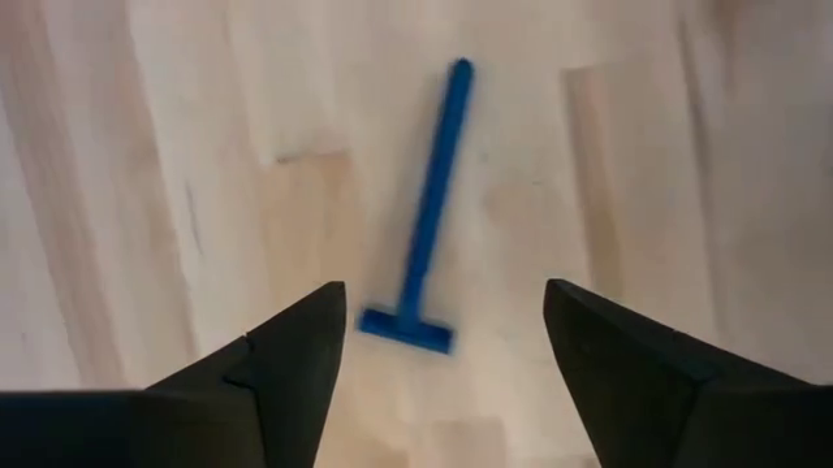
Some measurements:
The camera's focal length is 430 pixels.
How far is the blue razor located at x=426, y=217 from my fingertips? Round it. Approx. 3 inches.
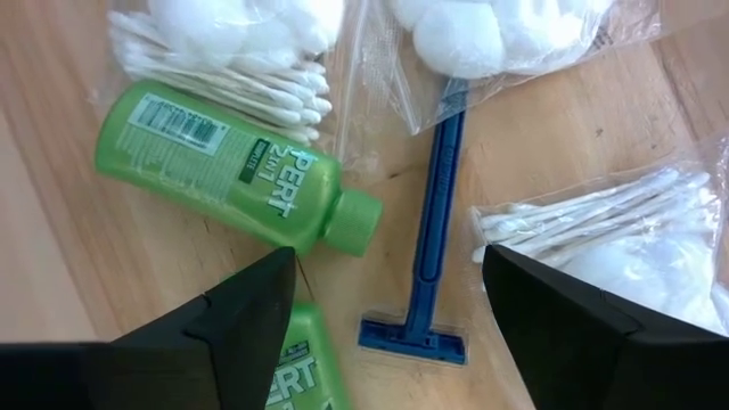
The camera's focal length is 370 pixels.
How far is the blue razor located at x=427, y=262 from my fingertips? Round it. Approx. 1 inch.
